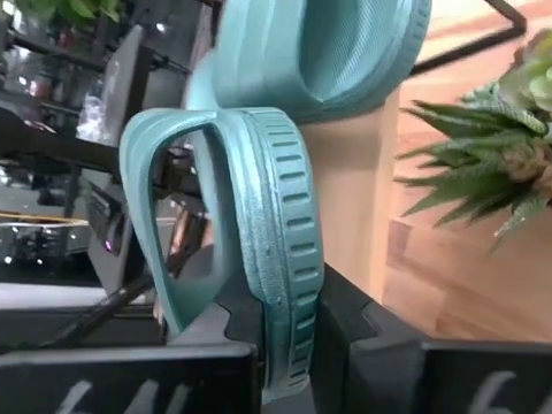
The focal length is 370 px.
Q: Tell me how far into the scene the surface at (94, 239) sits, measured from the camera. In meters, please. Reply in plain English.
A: Along the camera's viewing axis, the surface at (94, 239) is 1.425 meters out.
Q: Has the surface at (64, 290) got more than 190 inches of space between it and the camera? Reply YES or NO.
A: NO
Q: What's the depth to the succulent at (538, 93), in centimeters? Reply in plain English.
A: The camera sees the succulent at (538, 93) at a depth of 21.5 centimeters.
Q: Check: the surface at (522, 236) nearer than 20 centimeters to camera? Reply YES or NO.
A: NO
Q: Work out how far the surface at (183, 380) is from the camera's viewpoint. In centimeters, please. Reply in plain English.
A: From the lens, the surface at (183, 380) is about 3.4 centimeters away.
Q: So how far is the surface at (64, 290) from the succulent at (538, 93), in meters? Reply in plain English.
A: The succulent at (538, 93) lies at a distance from the surface at (64, 290) of about 3.892 meters.
